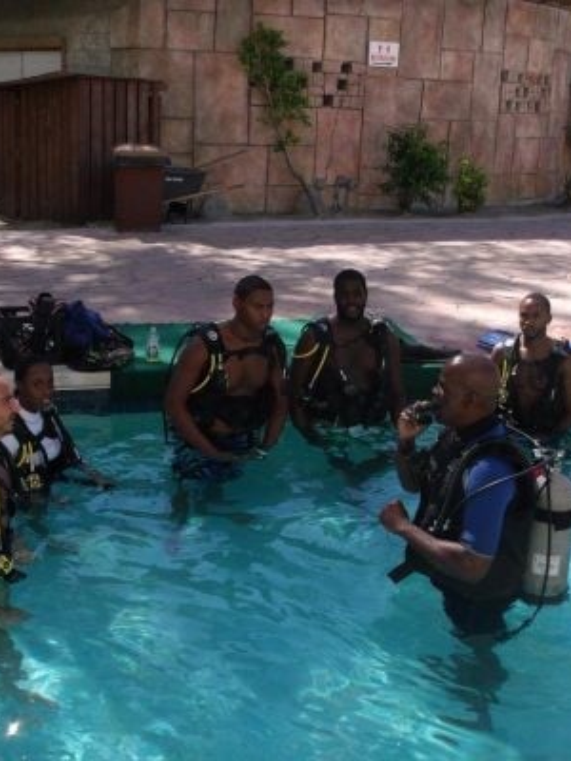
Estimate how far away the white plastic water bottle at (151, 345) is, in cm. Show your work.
Edge pixels: (153, 325), (151, 361)
Physical size ≈ 24.6 cm
Apparent size = √((153 − 151)² + (361 − 325)²) = 36 px
Focal length ≈ 1070 px
Distance = focal length × physical size / apparent size = 1070 × 24.6 / 36 = 731.2 cm
